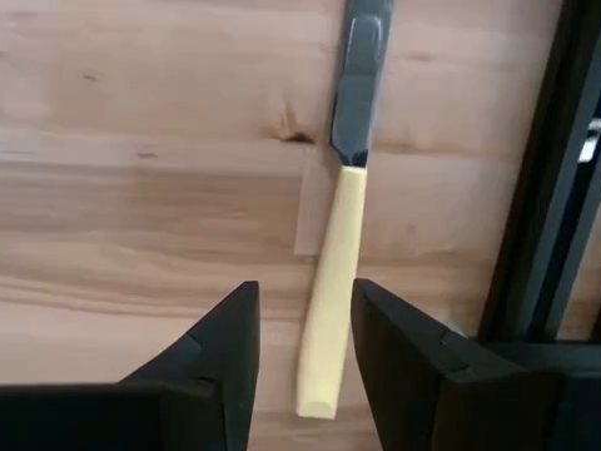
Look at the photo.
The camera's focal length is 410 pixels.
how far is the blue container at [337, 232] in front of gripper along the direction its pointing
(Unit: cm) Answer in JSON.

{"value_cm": null}

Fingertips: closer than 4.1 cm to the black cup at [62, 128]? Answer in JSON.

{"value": null}

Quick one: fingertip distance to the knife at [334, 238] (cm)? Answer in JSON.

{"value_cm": 6}

